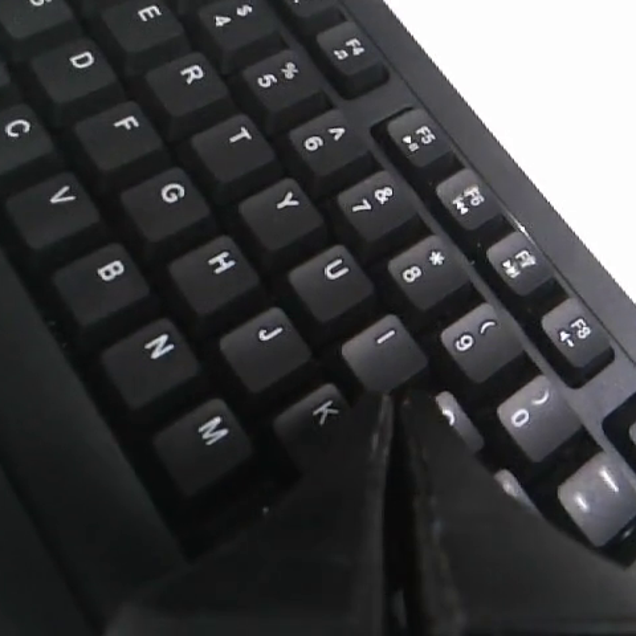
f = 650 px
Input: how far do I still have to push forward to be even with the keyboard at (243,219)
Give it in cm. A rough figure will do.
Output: Roughly 4 cm
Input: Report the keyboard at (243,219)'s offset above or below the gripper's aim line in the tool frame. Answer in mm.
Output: Up: 39 mm
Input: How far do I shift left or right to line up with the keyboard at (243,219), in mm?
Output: Left: 31 mm
